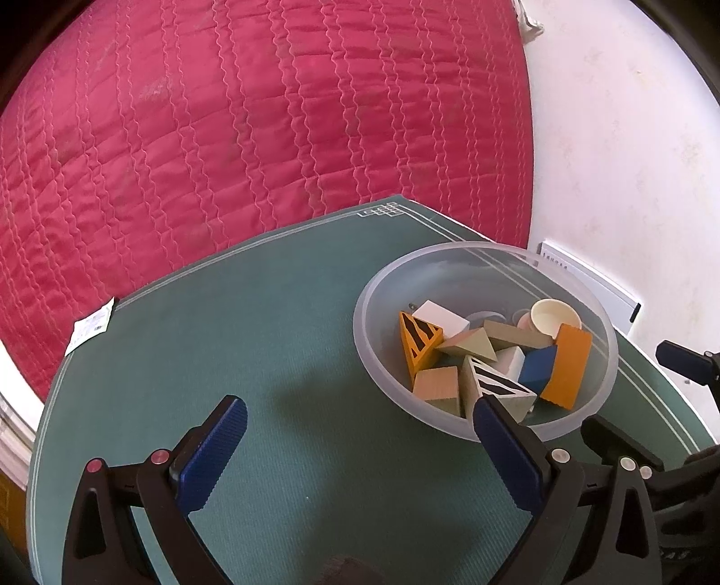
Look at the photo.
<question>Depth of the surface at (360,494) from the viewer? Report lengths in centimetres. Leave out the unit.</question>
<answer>14.3</answer>
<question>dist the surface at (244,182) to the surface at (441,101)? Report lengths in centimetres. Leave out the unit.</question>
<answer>44.9</answer>
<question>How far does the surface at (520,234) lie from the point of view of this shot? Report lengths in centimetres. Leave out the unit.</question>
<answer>76.4</answer>
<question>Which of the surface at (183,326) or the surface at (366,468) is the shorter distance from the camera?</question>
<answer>surface at (366,468)</answer>
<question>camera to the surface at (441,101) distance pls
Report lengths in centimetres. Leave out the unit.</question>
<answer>45.5</answer>
